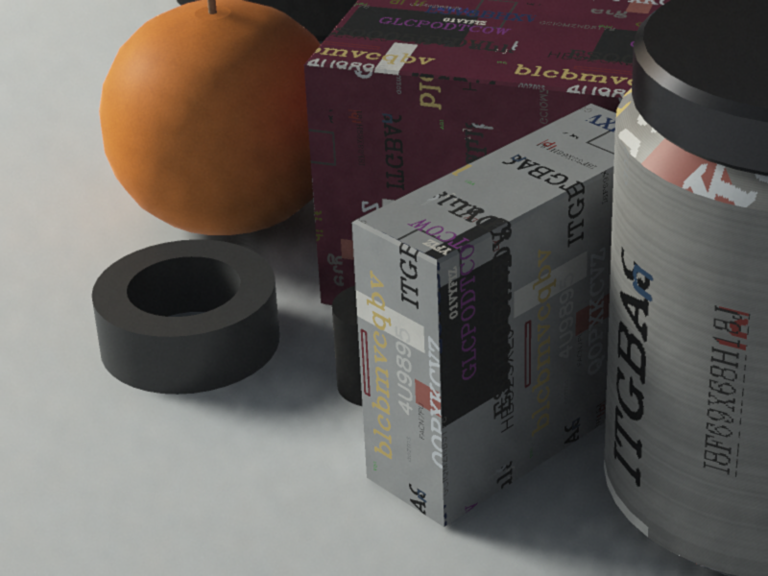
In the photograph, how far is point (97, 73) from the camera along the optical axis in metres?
0.661

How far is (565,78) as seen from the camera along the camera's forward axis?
0.460 m

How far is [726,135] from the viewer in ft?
1.150

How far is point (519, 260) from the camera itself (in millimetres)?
409

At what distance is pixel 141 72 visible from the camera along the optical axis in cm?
51.8

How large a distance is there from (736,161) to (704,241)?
0.019 metres

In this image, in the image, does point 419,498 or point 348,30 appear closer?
point 419,498

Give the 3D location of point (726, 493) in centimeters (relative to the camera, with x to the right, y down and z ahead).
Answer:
(7.6, 4.6, 39.1)

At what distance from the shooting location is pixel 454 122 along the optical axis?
1.543 ft

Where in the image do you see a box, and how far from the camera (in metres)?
[487,317], 0.408 metres

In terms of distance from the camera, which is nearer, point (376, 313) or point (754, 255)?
point (754, 255)

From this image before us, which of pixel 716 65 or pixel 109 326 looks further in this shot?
pixel 109 326

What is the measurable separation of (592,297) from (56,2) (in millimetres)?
362

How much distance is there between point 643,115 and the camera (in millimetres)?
371

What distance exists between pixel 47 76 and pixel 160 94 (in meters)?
0.163

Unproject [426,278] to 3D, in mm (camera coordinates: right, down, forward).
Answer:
(10, -2, 393)

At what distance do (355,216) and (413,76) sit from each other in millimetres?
49

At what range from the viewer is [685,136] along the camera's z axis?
14.11 inches
